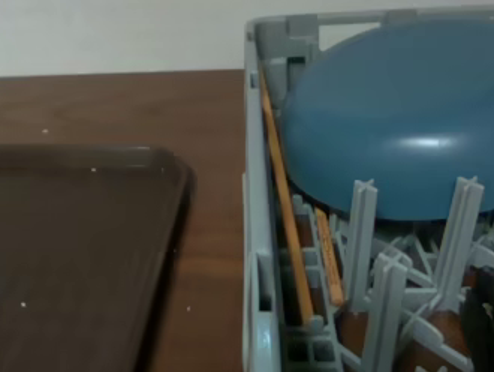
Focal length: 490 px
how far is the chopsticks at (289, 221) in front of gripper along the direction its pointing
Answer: Approx. 19.5 cm.
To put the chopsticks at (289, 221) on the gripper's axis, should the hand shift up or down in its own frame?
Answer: Down.
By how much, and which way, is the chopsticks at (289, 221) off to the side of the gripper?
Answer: 4.6 cm right.
